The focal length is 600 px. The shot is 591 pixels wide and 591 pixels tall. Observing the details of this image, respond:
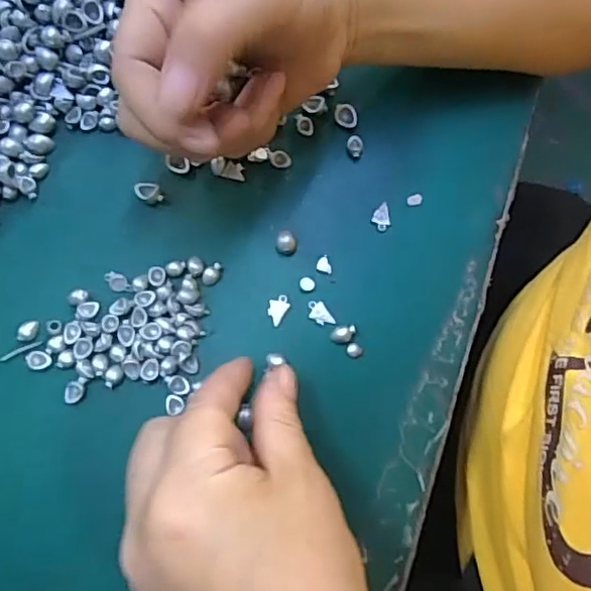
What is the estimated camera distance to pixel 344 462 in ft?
0.841

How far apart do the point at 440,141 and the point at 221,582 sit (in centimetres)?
21.7

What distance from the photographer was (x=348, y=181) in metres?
0.288

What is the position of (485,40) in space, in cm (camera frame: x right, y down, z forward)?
(8.5, -11.6, 26.1)

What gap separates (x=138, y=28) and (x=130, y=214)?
0.099 m

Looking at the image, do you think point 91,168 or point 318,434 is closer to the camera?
point 318,434

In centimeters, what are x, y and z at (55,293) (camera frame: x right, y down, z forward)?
(-10.8, -0.2, 26.7)

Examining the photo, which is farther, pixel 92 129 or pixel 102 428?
pixel 92 129

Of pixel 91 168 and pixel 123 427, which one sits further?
pixel 91 168

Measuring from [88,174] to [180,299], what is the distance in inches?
3.11

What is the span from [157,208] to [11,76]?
97mm

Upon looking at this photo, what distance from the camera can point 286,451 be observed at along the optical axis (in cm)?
21.4

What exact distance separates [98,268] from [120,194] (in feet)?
0.125

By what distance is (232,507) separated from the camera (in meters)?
0.183

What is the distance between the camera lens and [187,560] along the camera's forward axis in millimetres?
179

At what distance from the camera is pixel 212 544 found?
0.178 metres

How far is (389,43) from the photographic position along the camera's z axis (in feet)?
0.827

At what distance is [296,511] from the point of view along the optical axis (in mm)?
192

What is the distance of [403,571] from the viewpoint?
25.1 cm

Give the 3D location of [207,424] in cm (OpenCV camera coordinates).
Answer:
(-3.0, 4.2, 20.4)

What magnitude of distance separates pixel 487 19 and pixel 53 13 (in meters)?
0.204
